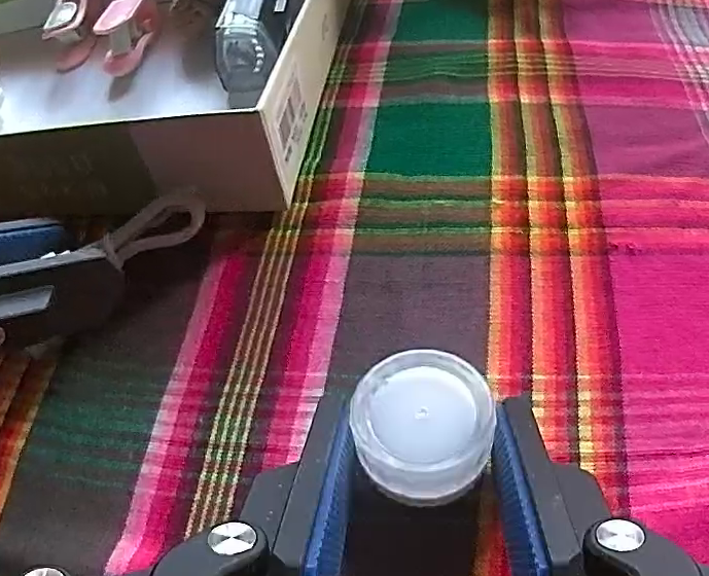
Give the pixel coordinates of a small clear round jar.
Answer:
(422, 425)

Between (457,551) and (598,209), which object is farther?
(598,209)

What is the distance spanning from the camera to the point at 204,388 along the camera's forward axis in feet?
0.485

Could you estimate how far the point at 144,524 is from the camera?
0.421ft

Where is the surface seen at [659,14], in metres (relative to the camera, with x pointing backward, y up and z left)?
(-0.220, 0.112, -0.123)

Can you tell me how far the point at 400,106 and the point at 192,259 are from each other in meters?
0.084

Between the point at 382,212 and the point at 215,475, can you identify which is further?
the point at 382,212

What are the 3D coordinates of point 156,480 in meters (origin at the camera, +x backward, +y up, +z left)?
(-0.134, -0.044, 0.045)

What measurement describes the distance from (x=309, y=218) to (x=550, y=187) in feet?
0.223

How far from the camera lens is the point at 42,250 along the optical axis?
6.02 inches

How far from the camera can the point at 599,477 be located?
119mm

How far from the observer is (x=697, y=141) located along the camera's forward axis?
0.569 ft

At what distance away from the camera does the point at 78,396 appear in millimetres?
151

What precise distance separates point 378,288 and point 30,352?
0.100 metres

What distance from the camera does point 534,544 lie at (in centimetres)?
7.8

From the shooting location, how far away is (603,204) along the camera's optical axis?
0.163 m

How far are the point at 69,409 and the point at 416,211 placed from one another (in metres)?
0.107

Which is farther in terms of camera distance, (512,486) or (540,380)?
(540,380)
